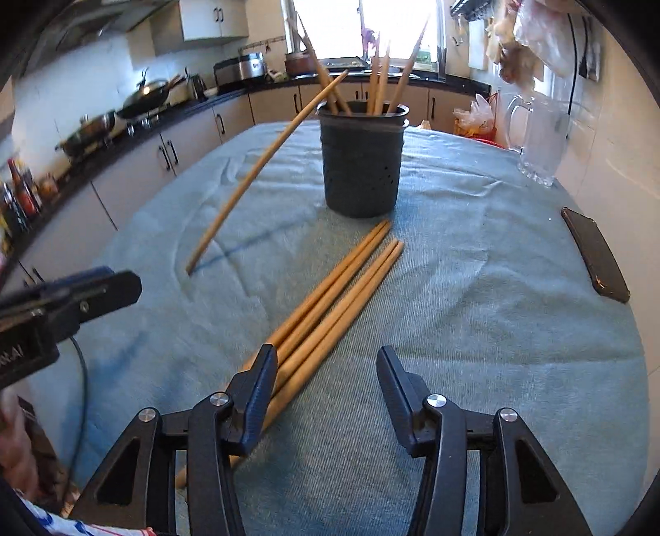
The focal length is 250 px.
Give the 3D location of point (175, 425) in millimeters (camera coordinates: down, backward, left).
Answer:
(48, -65, 51)

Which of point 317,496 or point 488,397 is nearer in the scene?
point 317,496

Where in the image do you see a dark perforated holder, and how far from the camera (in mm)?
(362, 161), 187 mm

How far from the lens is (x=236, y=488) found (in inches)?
3.81

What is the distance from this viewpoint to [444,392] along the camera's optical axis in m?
0.12

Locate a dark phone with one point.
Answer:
[596,254]

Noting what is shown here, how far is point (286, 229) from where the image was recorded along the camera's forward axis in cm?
23.0

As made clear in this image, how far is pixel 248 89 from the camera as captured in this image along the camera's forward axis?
1.19m

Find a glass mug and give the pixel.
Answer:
(540,140)

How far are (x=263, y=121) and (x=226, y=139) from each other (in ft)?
1.07

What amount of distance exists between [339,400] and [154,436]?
0.10 metres

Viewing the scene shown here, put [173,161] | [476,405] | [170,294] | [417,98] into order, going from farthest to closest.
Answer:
[417,98]
[173,161]
[170,294]
[476,405]

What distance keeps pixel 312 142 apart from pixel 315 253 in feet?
0.93

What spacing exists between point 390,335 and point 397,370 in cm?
5.9

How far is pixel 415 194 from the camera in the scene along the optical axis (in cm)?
25.7

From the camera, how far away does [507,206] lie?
0.793ft

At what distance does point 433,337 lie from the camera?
5.88 inches

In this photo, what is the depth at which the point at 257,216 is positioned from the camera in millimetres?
248

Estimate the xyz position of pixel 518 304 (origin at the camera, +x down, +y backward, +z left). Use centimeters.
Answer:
(1.5, -15.7, -15.3)

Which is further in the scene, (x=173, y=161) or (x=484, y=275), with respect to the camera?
(x=173, y=161)
